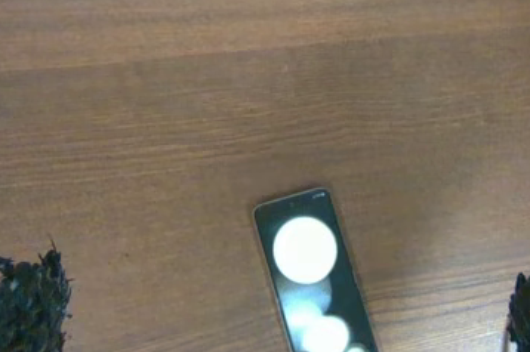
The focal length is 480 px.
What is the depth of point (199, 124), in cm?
43.4
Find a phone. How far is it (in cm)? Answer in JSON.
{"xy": [321, 311], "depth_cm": 40.9}
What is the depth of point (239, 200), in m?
0.424
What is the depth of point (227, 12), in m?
0.469
